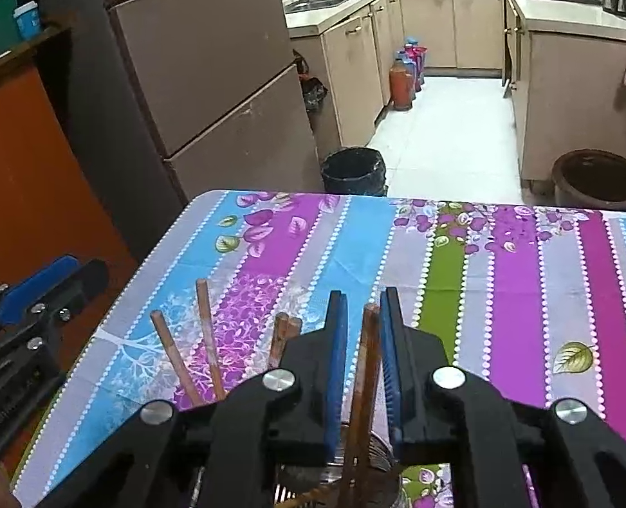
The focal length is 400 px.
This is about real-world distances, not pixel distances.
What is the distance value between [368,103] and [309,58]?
611mm

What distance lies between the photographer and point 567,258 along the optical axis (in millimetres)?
419

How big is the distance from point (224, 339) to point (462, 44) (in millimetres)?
2815

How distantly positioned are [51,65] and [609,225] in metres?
1.240

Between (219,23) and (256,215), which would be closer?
(256,215)

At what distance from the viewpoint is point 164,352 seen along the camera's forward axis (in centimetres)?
46.8

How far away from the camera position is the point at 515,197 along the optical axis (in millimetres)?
1588

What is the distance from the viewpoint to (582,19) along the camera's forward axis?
3.243 feet

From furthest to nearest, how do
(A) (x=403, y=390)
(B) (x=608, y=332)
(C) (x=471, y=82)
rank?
(C) (x=471, y=82) → (B) (x=608, y=332) → (A) (x=403, y=390)

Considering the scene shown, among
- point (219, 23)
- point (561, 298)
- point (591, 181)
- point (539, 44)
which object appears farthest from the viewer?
point (591, 181)

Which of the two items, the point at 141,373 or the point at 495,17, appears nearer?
the point at 141,373

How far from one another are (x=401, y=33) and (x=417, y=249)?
2523mm

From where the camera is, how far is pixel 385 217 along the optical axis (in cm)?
55.1

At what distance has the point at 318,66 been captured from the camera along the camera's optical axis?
1.524m

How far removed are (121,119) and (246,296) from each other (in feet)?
1.867

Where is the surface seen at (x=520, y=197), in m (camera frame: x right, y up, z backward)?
(0.921, 0.238, -1.580)

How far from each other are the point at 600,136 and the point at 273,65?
1.282 m

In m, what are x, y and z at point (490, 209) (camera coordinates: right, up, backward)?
(0.248, 0.060, -0.512)

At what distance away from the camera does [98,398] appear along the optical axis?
433 millimetres

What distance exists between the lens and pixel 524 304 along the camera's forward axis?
1.298 feet

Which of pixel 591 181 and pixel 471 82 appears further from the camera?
pixel 471 82

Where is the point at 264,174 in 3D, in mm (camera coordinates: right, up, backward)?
(-141, 223, -1104)

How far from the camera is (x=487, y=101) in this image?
230.3cm
